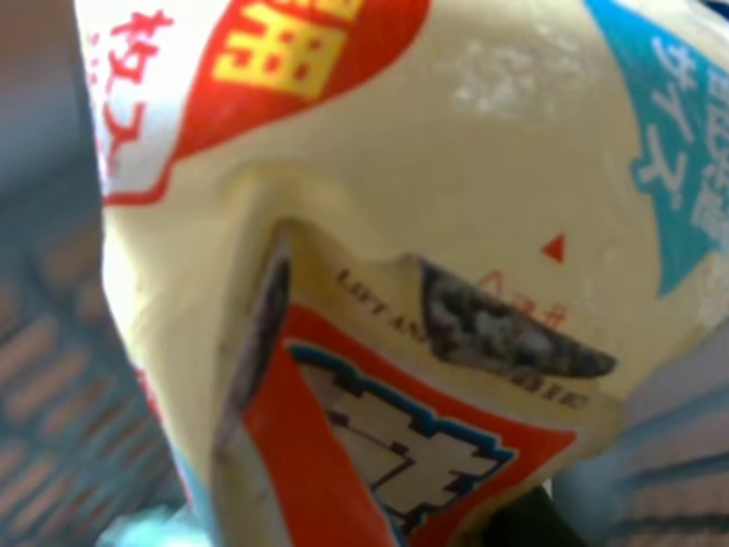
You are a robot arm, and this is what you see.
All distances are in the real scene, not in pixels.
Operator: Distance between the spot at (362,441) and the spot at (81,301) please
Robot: 0.128 m
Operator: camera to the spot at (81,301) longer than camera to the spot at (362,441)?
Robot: yep
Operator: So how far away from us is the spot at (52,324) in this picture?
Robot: 0.160 m
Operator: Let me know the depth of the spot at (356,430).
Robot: 0.071 m
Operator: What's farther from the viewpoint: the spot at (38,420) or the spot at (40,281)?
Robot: the spot at (38,420)
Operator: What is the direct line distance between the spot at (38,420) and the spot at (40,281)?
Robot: 0.063 m
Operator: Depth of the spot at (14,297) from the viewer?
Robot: 0.145 m
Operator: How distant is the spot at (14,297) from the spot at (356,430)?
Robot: 0.122 m
